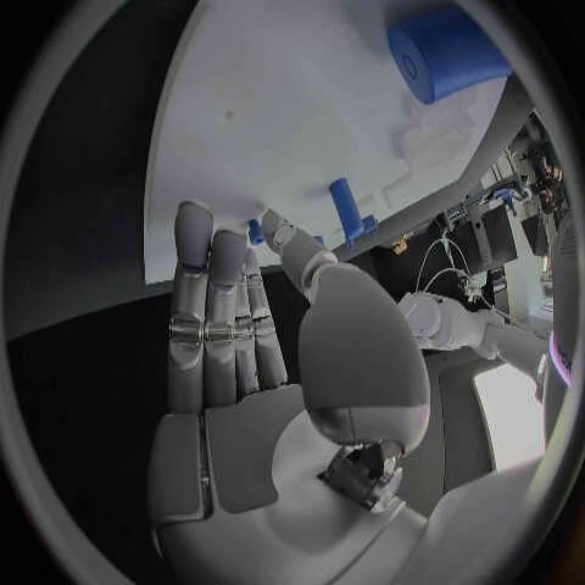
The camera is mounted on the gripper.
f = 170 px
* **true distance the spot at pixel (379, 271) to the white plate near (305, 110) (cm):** 316.1
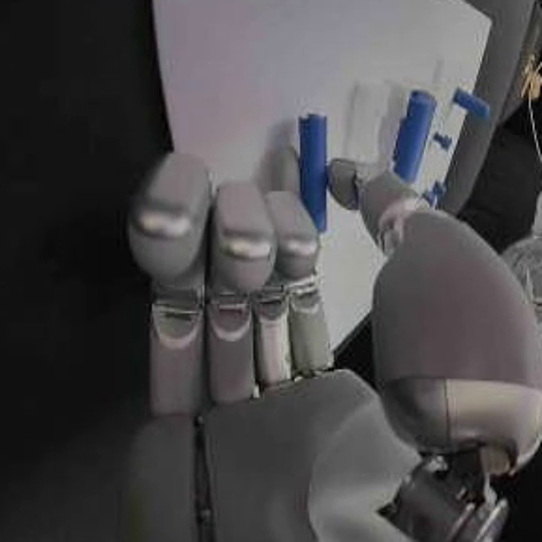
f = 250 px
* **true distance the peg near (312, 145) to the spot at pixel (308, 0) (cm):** 5.7
